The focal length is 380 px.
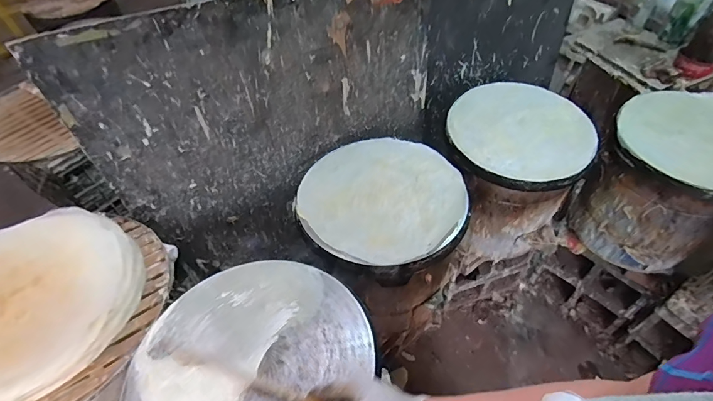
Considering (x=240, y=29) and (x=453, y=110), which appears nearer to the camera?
(x=240, y=29)

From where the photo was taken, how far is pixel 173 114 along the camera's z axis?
0.836m

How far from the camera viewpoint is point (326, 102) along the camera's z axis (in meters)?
1.005

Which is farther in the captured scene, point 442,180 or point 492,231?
point 492,231

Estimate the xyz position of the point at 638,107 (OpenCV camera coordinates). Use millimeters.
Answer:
(828, -273, 1043)

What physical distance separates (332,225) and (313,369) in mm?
306

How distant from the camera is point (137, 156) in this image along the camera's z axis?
849mm

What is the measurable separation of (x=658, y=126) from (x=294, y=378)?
1.109 meters

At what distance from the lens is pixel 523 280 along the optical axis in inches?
69.59

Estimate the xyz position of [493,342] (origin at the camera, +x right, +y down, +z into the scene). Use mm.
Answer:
(563, 579, 1481)

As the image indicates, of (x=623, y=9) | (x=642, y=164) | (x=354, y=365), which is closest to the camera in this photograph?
(x=354, y=365)

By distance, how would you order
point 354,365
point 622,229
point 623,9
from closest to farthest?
point 354,365, point 622,229, point 623,9

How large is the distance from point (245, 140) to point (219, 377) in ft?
1.834

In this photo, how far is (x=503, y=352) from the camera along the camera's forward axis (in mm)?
1454

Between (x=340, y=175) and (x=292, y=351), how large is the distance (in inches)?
17.46

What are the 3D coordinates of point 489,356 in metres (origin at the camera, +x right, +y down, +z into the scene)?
(0.528, 0.616, 1.434)

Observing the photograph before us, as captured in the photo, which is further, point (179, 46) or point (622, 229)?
point (622, 229)

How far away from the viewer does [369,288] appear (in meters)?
0.870

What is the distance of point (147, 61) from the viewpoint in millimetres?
749

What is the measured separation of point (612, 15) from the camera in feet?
5.685

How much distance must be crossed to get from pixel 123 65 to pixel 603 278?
171.1 cm

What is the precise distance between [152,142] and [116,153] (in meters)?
0.069

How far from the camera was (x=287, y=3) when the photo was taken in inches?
31.69
